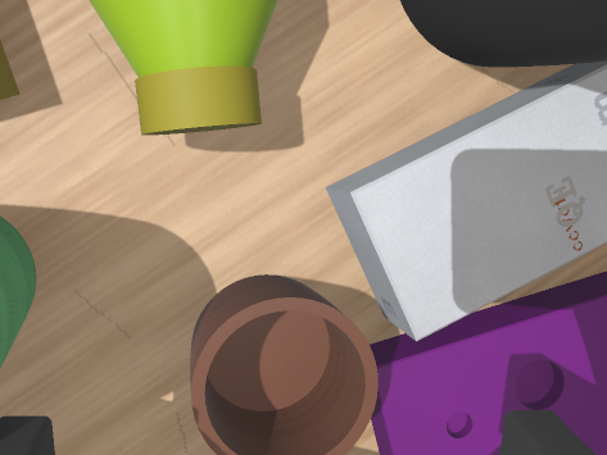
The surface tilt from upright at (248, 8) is 44 deg.
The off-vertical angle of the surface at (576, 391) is 90 deg.
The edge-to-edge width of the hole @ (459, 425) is 0.008 m.
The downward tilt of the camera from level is 75 deg.
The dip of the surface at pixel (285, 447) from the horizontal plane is 89 deg.
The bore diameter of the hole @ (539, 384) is 0.016 m.
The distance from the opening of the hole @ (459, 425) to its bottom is 0.003 m.
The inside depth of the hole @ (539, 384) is 0.005 m.
